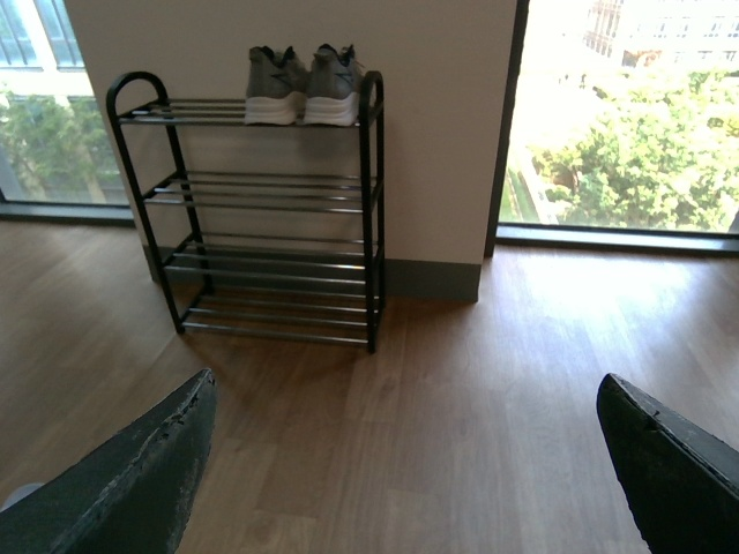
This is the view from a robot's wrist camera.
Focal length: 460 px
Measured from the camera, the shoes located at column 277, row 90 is 785 millimeters away.
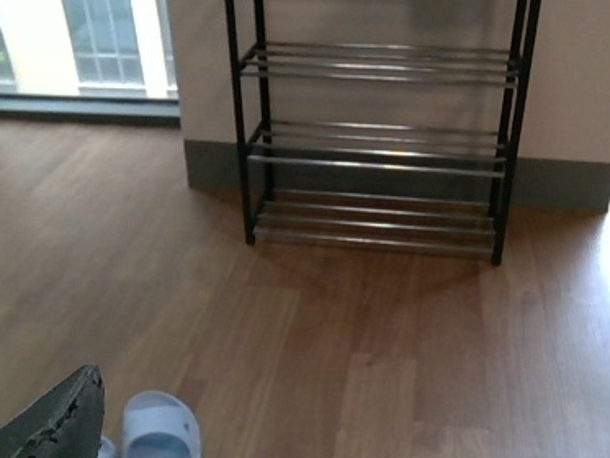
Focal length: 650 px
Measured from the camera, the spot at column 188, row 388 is 850 millimeters away.
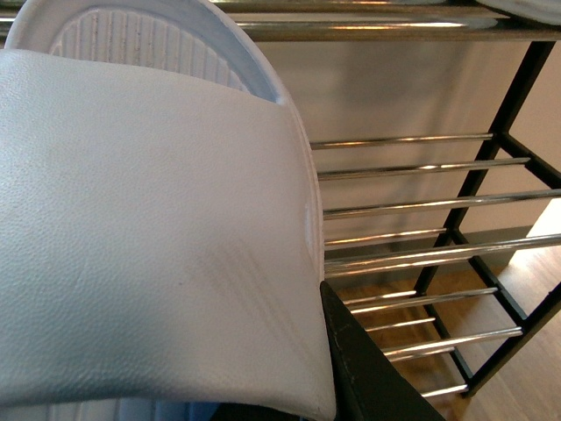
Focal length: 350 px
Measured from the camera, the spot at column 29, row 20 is 96 millimeters away.
